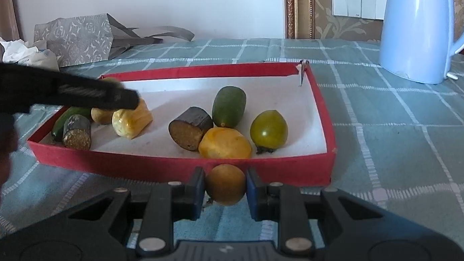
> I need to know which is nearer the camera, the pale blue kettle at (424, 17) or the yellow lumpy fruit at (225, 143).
The yellow lumpy fruit
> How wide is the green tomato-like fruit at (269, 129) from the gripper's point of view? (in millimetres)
Approximately 35 millimetres
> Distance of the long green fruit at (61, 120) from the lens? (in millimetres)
Approximately 262 millimetres
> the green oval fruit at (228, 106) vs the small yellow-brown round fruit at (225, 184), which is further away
The green oval fruit
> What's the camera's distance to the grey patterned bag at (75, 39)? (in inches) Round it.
Approximately 22 inches
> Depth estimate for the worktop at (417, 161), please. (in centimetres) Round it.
Approximately 19 centimetres
